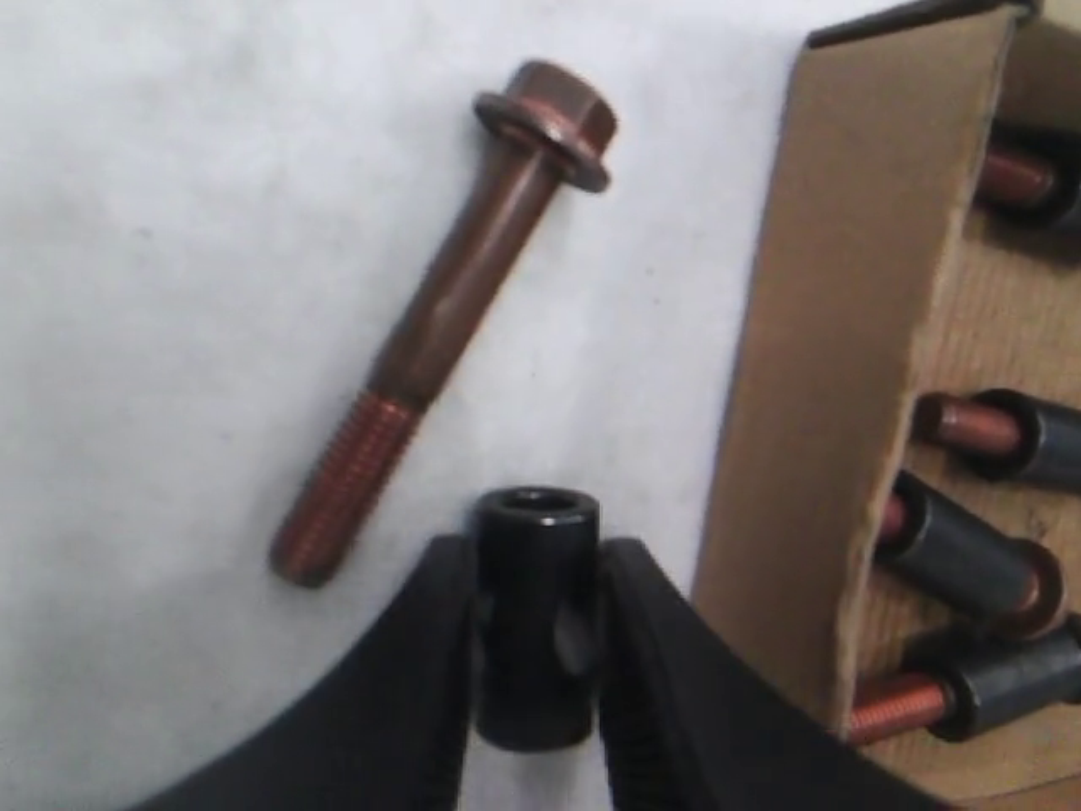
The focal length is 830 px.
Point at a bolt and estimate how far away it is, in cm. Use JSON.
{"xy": [453, 311], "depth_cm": 10.6}
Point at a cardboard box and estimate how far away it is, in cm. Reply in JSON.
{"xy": [811, 389], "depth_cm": 12.2}
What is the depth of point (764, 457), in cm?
12.9
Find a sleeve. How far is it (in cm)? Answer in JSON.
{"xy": [537, 653], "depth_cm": 10.7}
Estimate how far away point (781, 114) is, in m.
0.135
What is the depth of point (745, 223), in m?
0.136
